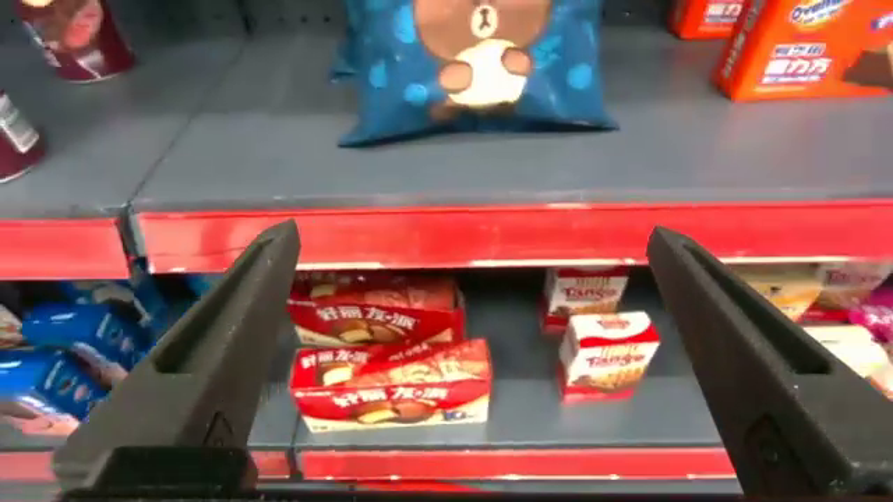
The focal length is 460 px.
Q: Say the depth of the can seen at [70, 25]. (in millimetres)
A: 395mm
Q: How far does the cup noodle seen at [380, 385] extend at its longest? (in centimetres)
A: 23.3cm
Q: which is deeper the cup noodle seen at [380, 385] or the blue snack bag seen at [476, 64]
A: the cup noodle
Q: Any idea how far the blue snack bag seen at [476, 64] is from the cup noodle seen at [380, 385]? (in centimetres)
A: 38.2cm
